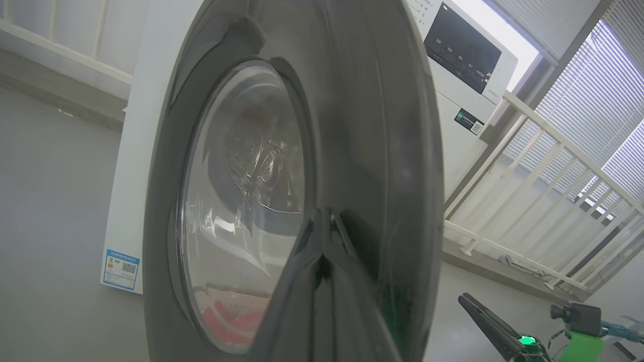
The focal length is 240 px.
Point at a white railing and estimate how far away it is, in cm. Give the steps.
Position in the image: (529, 222)
Edge pixels: (496, 256), (582, 151)
Apparent span = sqrt((582 - 496)^2 + (256 - 151)^2) = 136 px
Real span: about 91.6 cm
Depth = focal length * real span / apparent span = 240 * 91.6 / 136 = 161.6 cm
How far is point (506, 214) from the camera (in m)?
1.742
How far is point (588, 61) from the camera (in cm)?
123.2
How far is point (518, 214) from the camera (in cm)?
174.8
